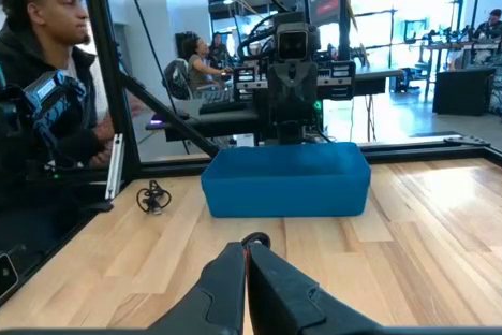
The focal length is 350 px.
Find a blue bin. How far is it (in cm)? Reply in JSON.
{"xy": [293, 180], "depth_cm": 48.9}
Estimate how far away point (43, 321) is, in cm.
37.4
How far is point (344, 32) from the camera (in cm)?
105.8
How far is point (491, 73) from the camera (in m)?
3.541
